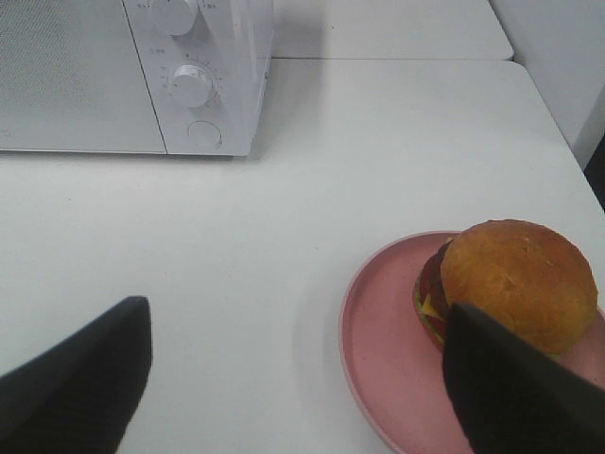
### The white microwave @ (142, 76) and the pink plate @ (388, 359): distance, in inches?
13.3 inches

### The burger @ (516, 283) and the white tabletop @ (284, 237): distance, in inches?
8.6 inches

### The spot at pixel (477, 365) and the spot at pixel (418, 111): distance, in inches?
20.4 inches

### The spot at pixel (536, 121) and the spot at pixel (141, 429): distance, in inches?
20.6 inches

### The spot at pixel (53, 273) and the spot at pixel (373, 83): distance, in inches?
17.4 inches

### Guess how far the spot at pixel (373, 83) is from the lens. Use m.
0.636 meters

